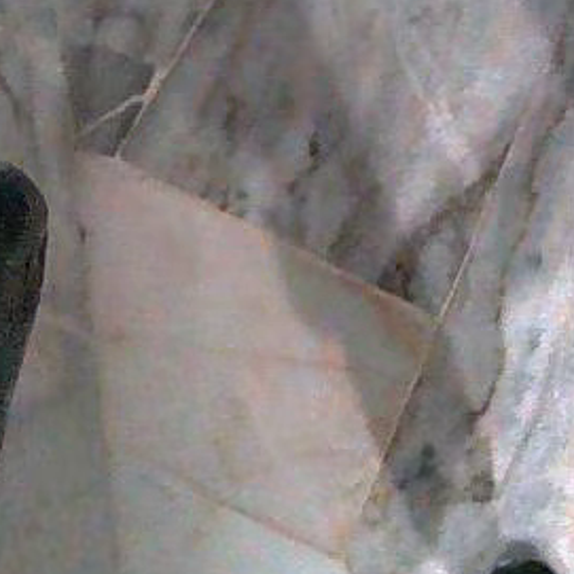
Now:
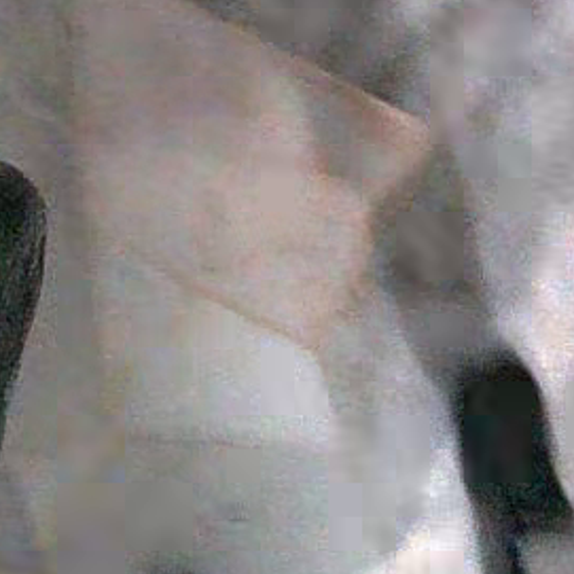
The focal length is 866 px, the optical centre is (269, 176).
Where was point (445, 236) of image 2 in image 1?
[459, 431]
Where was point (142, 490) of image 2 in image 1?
out of view
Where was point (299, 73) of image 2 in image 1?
[310, 267]
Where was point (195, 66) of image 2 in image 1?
[208, 263]
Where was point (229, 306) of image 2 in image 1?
[249, 511]
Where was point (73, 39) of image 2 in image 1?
[85, 237]
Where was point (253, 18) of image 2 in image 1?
[263, 212]
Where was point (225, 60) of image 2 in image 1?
[237, 255]
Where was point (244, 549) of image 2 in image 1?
out of view
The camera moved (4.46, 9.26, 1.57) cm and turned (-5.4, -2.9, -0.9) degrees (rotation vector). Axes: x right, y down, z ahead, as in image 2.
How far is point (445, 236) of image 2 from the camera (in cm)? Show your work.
Match in image 1: (459, 431)
Lens distortion: small
Corrected for the turn = (459, 431) rotated by (5.4, 2.9, 0.9) degrees = (497, 350)
Parallax in y = 350 - 236 = 114 px
Pixels from centre = 350 - 176 = 174 px
Depth = (focal length × move down - pixels from centre × move ahead) / parallax = (866 × 9.26 - 174 × 1.57) / 114 = (8019.16 - 273.18) / 114 = 7745.98 / 114 = 67.9 cm
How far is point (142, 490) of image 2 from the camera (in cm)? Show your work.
Match in image 1: out of view, so can't triangulate
Depth ≈ 62.2 cm
